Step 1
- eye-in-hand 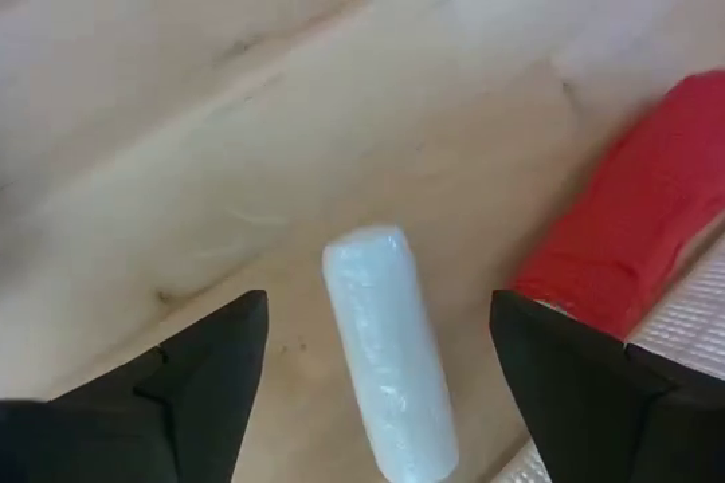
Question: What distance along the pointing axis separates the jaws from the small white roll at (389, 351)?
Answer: ~0.4 inches

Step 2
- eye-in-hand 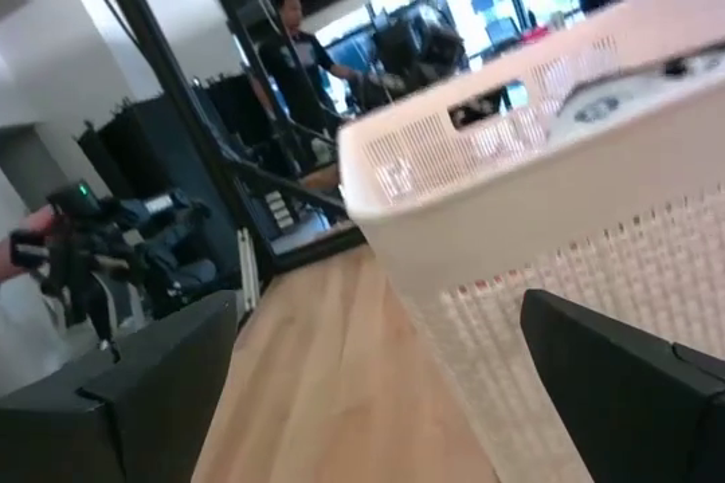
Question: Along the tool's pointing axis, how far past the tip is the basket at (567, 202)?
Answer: ~0.5 inches

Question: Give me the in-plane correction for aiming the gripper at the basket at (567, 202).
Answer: 1.8 inches right, then 1.0 inches up

